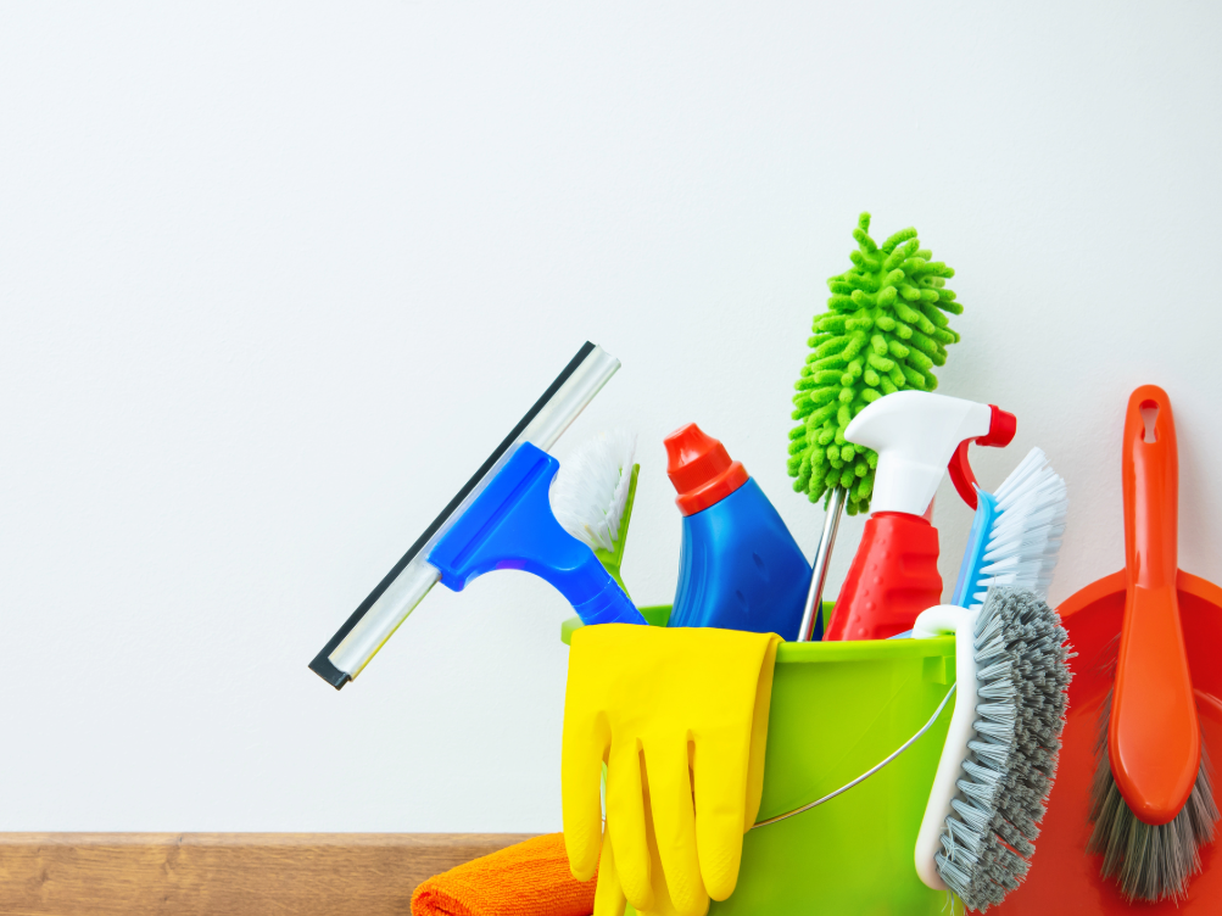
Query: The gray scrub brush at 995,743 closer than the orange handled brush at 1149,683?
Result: Yes
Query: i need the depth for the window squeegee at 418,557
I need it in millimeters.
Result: 775
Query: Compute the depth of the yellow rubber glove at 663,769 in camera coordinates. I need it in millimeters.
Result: 715
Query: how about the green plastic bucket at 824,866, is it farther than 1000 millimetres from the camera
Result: No
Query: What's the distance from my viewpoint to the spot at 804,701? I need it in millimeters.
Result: 724
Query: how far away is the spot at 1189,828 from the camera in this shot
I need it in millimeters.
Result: 855
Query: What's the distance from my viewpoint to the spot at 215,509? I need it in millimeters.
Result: 971
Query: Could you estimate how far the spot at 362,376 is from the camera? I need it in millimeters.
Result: 971
